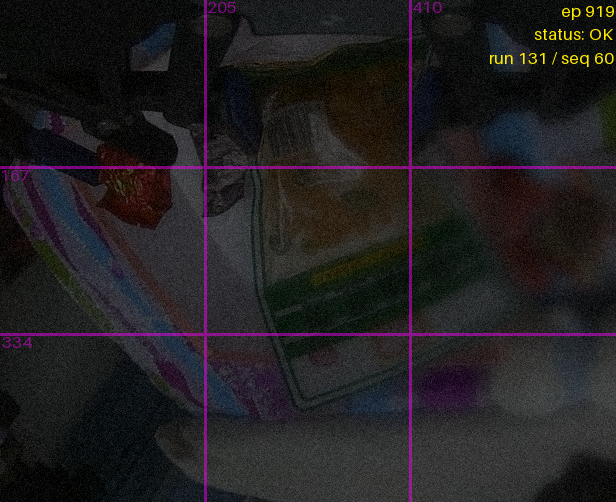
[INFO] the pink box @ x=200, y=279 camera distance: 47.9 centimeters
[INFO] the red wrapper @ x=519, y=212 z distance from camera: 29.0 centimeters
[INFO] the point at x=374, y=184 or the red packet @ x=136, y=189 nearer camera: the point at x=374, y=184
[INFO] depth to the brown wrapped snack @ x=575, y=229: 30.0 centimeters
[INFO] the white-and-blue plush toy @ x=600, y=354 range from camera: 29.8 centimeters
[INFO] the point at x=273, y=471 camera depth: 80.6 centimeters
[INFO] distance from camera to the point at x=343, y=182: 14.4 centimeters
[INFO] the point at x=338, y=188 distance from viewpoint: 14.5 centimeters
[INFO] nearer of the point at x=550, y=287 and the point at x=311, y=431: the point at x=550, y=287
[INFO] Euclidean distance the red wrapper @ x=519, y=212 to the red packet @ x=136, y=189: 27.3 centimeters
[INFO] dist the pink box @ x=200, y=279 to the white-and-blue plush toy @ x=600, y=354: 44.4 centimeters
